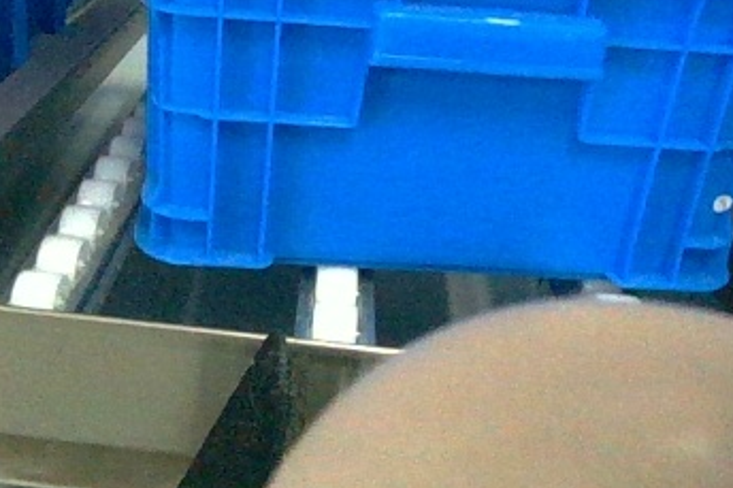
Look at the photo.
What's the depth to the handle at (452, 39)? Round it.
Answer:
38 cm.
Teleop here, how wide is the handle at (452, 39) so I can set the jaws? Round it.
Answer:
3 cm.
Along whichever side is longest, how long is the handle at (452, 39)? Round it.
Answer:
10 cm.
